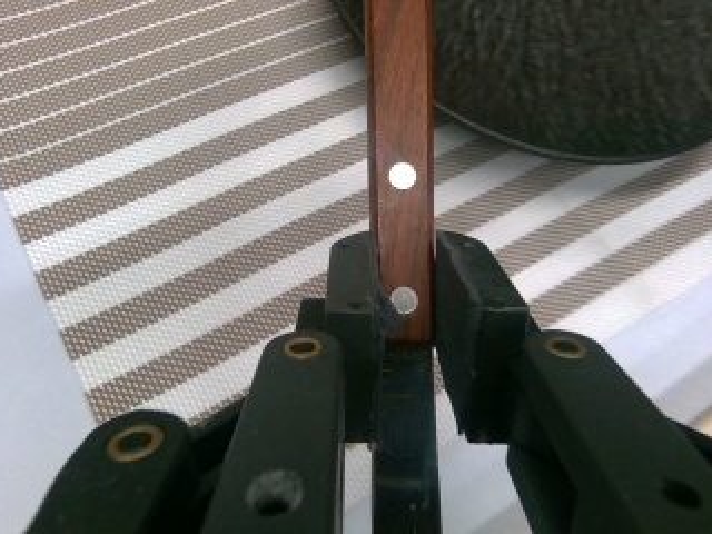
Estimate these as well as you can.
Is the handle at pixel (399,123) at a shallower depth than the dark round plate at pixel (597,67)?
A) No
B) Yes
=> B
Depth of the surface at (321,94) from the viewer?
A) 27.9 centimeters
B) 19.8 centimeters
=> B
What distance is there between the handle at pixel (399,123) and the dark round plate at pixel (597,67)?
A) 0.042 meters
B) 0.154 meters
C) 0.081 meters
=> B
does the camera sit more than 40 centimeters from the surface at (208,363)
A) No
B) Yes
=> A
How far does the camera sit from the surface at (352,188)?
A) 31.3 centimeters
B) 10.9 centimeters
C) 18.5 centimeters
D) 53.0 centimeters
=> C
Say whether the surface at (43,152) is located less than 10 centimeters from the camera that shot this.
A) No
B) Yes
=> A
